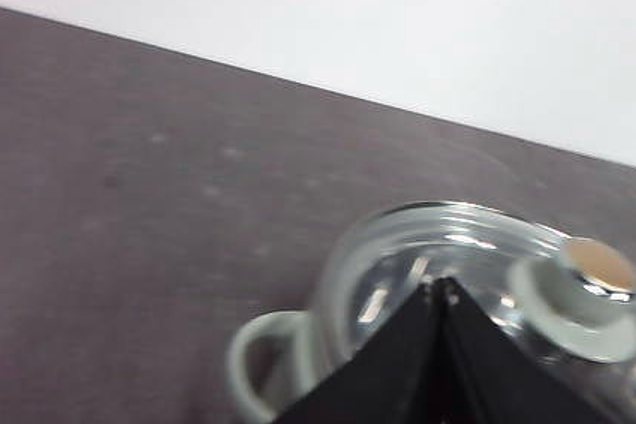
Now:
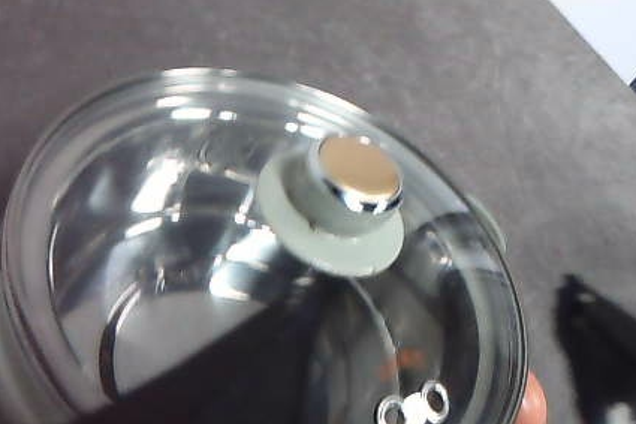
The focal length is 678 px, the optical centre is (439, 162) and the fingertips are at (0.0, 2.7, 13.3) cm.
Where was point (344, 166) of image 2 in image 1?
[589, 261]
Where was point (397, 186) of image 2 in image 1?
[633, 288]
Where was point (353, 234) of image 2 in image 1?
[593, 324]
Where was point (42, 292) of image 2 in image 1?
[346, 334]
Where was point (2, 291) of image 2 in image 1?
[317, 328]
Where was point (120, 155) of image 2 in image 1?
[402, 261]
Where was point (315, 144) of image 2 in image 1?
[565, 243]
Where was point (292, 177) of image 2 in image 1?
[543, 273]
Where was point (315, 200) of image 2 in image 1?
[562, 287]
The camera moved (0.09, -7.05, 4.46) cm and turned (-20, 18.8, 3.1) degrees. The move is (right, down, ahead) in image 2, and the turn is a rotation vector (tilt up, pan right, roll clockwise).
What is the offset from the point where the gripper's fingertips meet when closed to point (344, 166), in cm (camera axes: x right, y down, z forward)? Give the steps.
Same point in image 1: (589, 261)
Lens distortion: small
With the camera's turn undone = (589, 261) rotated by (20, -18.8, -3.1) degrees = (361, 18)
Shift in y = 18 - 166 = -148 px
Pixels from centre = 18 - 162 = -144 px
Depth = (focal length * move down - pixels from centre * move ahead) / shift = (678 * (-7.05) - (-144) * 4.46) / (-148) = (-4779.9 - (-642.24)) / (-148) = -4137.66 / (-148) = 28.0 cm
Right of the camera = (x - centre x) * depth / focal length = (344 - 439) * 28.0 / 678 = -3.9 cm
Down from the camera = (y - centre y) * depth / focal length = (166 - 162) * 28.0 / 678 = 0.2 cm
From the fingertips = (right, down, depth) - fingertips = (-3.9, 0.2, 28.0) - (0.0, 2.7, 13.3) = (-3.9, -2.5, 14.7) cm
Between the fingers? no
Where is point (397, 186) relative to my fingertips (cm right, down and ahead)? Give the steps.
Same point in image 1: (633, 288)
Lens distortion: small
With the camera's turn undone = (633, 288) rotated by (20, -18.8, -3.1) degrees = (403, 42)
Shift in y = 42 - 186 = -144 px
Pixels from centre = 42 - 162 = -120 px
Depth = (focal length * move down - pixels from centre * move ahead) / shift = (678 * (-7.05) - (-120) * 4.46) / (-144) = (-4779.9 - (-535.2)) / (-144) = -4244.7 / (-144) = 29.5 cm
Right of the camera = (x - centre x) * depth / focal length = (397 - 439) * 29.5 / 678 = -1.8 cm
Down from the camera = (y - centre y) * depth / focal length = (186 - 162) * 29.5 / 678 = 1.0 cm
From the fingertips = (right, down, depth) - fingertips = (-1.8, 1.0, 29.5) - (0.0, 2.7, 13.3) = (-1.8, -1.7, 16.2) cm
Between the fingers? no
